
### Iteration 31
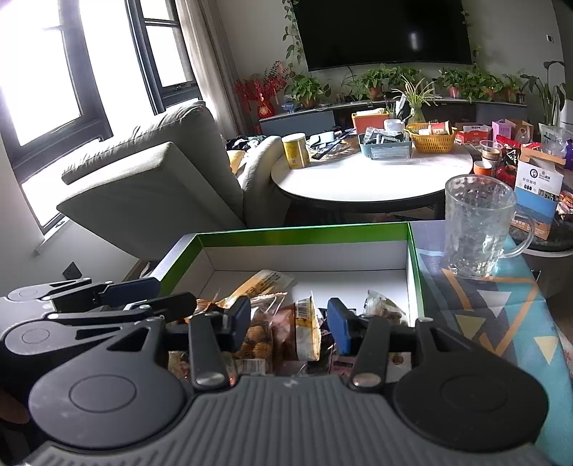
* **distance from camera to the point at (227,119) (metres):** 2.154
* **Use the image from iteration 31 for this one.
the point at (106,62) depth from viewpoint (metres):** 1.131
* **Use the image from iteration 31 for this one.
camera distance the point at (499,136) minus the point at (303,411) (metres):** 0.662

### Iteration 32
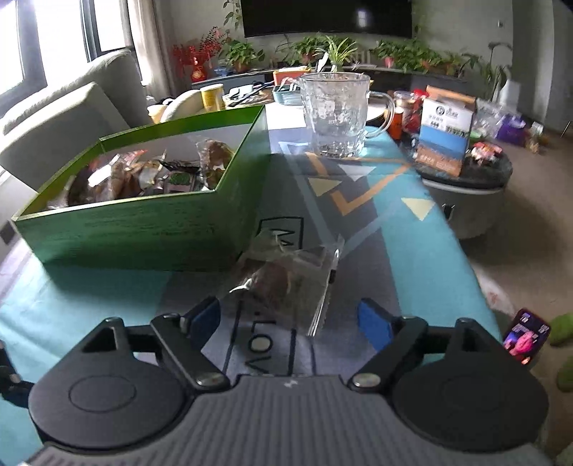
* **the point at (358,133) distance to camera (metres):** 0.299
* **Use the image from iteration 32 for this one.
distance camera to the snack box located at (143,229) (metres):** 0.171
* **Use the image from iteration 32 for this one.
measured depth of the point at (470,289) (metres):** 0.156
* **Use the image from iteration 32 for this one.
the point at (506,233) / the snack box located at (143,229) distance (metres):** 1.319
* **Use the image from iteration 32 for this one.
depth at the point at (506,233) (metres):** 0.905
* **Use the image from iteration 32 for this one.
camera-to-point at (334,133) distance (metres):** 0.297
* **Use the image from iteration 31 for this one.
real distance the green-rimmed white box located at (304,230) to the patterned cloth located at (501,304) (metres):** 0.248
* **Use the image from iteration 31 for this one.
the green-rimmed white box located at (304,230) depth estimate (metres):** 0.306
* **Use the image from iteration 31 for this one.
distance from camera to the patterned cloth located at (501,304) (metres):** 0.216
